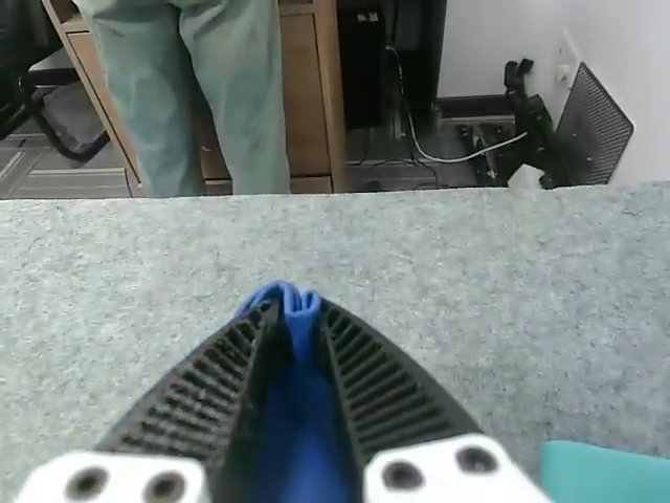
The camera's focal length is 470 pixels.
The camera depth at the spot at pixel column 362, row 152 is 1513 mm.
Measured point to point, the spot at pixel column 211, row 418 and the spot at pixel column 400, row 287 are 198 mm apart.
The camera sees the spot at pixel column 543, row 137 at a depth of 1302 mm.
Measured from the camera, the spot at pixel column 32, row 213 is 358 mm away.
Along the camera's viewing axis, the spot at pixel column 183, row 291 is 292 mm out.
